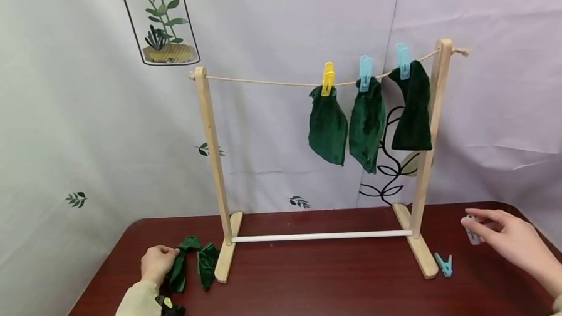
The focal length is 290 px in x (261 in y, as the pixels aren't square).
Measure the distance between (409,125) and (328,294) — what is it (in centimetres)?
38.0

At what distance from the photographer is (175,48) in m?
0.525

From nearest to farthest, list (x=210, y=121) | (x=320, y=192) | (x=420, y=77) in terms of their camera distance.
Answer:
(x=420, y=77) → (x=210, y=121) → (x=320, y=192)

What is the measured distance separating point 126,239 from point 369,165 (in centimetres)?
64.9

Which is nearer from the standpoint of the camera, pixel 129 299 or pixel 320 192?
pixel 129 299

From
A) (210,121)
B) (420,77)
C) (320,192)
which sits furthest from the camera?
(320,192)

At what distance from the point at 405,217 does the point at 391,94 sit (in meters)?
0.339

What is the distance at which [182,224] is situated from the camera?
826 mm

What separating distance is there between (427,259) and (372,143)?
30.6cm

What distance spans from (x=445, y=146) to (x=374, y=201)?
0.228m

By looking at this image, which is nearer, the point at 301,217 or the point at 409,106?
the point at 409,106

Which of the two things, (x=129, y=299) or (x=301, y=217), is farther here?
(x=301, y=217)

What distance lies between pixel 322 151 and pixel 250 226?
33.4cm

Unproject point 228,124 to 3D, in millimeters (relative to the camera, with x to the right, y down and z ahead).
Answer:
(-114, -80, 620)

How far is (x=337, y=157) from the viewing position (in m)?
0.527

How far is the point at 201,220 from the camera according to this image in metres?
0.853

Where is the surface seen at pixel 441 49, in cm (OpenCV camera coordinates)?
(22.2, -16.7, 41.3)

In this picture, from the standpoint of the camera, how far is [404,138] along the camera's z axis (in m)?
0.492

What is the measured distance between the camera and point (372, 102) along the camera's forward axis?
45.7cm

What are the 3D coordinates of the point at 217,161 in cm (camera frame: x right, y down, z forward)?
(-11.9, 0.7, 53.5)

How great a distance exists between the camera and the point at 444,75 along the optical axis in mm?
426

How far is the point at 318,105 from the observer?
0.487 meters

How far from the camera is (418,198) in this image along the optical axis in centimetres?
57.6
